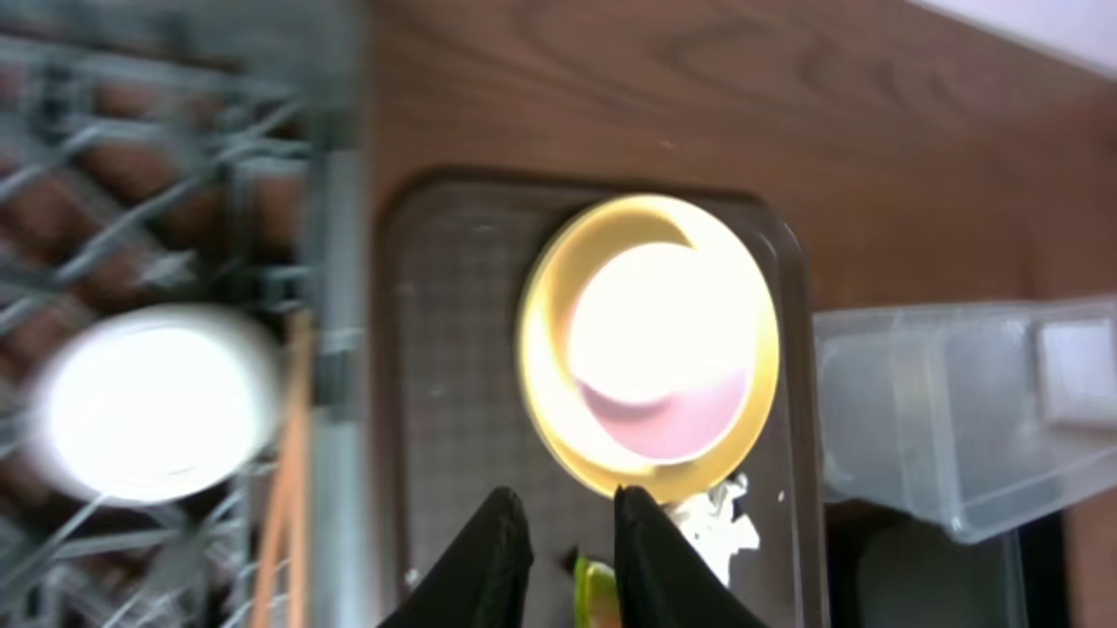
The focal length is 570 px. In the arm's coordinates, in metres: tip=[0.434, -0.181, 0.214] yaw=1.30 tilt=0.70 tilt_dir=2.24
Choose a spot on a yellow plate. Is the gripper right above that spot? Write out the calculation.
Yellow plate: at (646, 218)
Going straight down, the gripper lands at: (371, 415)
Offset right in the image ≈ 0.154 m
Offset up in the image ≈ 0.117 m
Image right, in the arm's axes = (cos(yaw), sin(yaw)) = (cos(1.30), sin(1.30)) = (0.267, 0.964)
Image up, in the arm's axes = (-sin(yaw), cos(yaw)) = (-0.964, 0.267)
Move = offset right * image right + offset up * image up = 0.154 * (0.267, 0.964) + 0.117 * (-0.964, 0.267) = (-0.072, 0.180) m
Goal = tip + move = (0.434, -0.181) + (-0.072, 0.180) = (0.362, -0.001) m
Distance to move = sqrt((-0.072)^2 + 0.180^2) = 0.194 m
Lined up (within 0.02 m)? 0.194 >= 0.02, so no
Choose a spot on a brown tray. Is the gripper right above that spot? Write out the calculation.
Brown tray: at (472, 225)
Going straight down, the gripper lands at: (371, 415)
Offset right in the image ≈ 0.049 m
Offset up in the image ≈ 0.104 m
Image right, in the arm's axes = (cos(yaw), sin(yaw)) = (cos(1.30), sin(1.30)) = (0.267, 0.964)
Image up, in the arm's axes = (-sin(yaw), cos(yaw)) = (-0.964, 0.267)
Move = offset right * image right + offset up * image up = 0.049 * (0.267, 0.964) + 0.104 * (-0.964, 0.267) = (-0.087, 0.075) m
Goal = tip + move = (0.434, -0.181) + (-0.087, 0.075) = (0.347, -0.106) m
Distance to move = sqrt((-0.087)^2 + 0.075^2) = 0.115 m
Lined up (within 0.02 m)? 0.115 >= 0.02, so no
